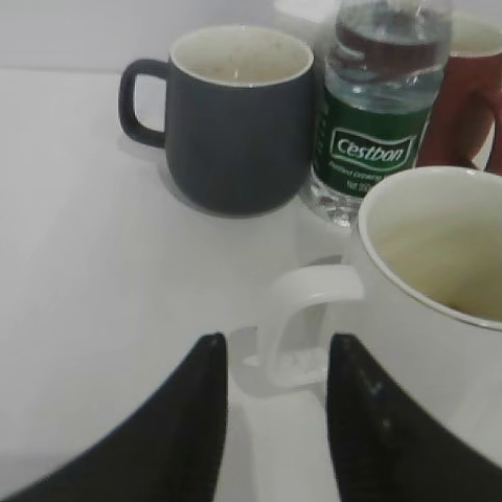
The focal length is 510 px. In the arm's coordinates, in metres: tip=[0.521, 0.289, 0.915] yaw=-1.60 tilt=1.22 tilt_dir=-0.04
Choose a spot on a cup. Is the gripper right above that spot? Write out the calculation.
Cup: at (471, 104)
Spot straight below the gripper: below the image
Error right in the image ≈ 0.119 m
Error up in the image ≈ 0.215 m
Image right, in the arm's axes = (cos(yaw), sin(yaw)) = (cos(-1.60), sin(-1.60)) = (-0.029, -1.000)
Image up, in the arm's axes = (-sin(yaw), cos(yaw)) = (1.000, -0.029)
Move = error right · image right + error up · image up = 0.119 · (-0.029, -1.000) + 0.215 · (1.000, -0.029) = (0.212, -0.125) m
Target = tip + move = (0.521, 0.289) + (0.212, -0.125) = (0.733, 0.164) m
Distance to move = √(0.212² + (-0.125)²) = 0.246 m
Lined up (within 0.02 m)? 0.246 ≥ 0.02, so no
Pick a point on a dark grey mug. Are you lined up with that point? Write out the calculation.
Dark grey mug: at (236, 138)
Spot straight below the gripper: below the image
Error right in the image ≈ -0.018 m
Error up in the image ≈ 0.163 m
Image right, in the arm's axes = (cos(yaw), sin(yaw)) = (cos(-1.60), sin(-1.60)) = (-0.029, -1.000)
Image up, in the arm's axes = (-sin(yaw), cos(yaw)) = (1.000, -0.029)
Move = error right · image right + error up · image up = -0.018 · (-0.029, -1.000) + 0.163 · (1.000, -0.029) = (0.164, 0.013) m
Target = tip + move = (0.521, 0.289) + (0.164, 0.013) = (0.685, 0.302) m
Distance to move = √(0.164² + 0.013²) = 0.165 m
Lined up (within 0.02 m)? 0.165 ≥ 0.02, so no
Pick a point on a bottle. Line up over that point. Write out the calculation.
Bottle: at (387, 54)
Spot straight below the gripper: below the image
Error right in the image ≈ 0.050 m
Error up in the image ≈ 0.165 m
Image right, in the arm's axes = (cos(yaw), sin(yaw)) = (cos(-1.60), sin(-1.60)) = (-0.029, -1.000)
Image up, in the arm's axes = (-sin(yaw), cos(yaw)) = (1.000, -0.029)
Move = error right · image right + error up · image up = 0.050 · (-0.029, -1.000) + 0.165 · (1.000, -0.029) = (0.164, -0.055) m
Target = tip + move = (0.521, 0.289) + (0.164, -0.055) = (0.685, 0.234) m
Distance to move = √(0.164² + (-0.055)²) = 0.173 m
Lined up to begin with (within 0.02 m)? 0.173 ≥ 0.02, so no
